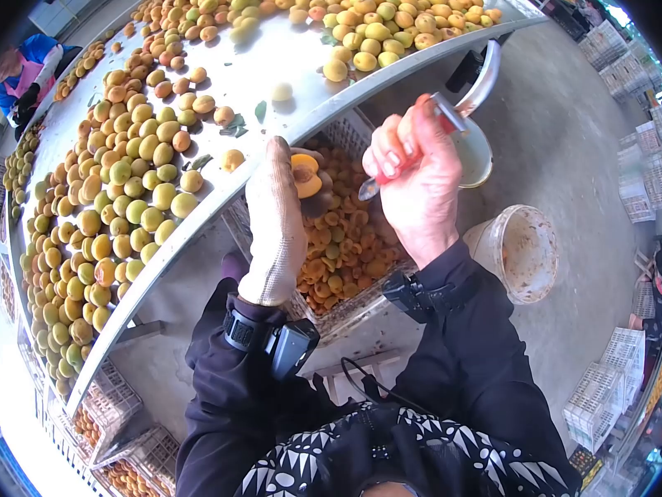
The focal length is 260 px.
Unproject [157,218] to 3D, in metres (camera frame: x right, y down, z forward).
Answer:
(-0.257, -0.048, 0.313)

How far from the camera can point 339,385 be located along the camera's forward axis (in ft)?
2.242

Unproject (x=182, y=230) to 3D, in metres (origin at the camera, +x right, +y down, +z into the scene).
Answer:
(-0.190, -0.026, 0.287)

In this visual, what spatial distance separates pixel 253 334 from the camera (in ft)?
0.741

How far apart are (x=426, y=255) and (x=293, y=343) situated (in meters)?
0.146

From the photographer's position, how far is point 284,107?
361 mm

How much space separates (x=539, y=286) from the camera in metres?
0.542

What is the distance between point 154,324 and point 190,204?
0.625 metres

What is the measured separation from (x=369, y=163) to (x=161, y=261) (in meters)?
0.279

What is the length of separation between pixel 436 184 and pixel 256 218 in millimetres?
156

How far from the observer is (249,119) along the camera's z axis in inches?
14.08

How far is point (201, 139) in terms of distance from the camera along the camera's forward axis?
1.229 feet

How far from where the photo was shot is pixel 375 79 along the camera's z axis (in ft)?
1.034

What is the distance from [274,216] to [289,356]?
131 mm

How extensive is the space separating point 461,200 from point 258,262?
2.394 feet

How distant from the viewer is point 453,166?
0.554ft

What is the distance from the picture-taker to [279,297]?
9.17 inches

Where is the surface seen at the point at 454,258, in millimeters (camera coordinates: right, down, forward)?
(113, 8, 216)
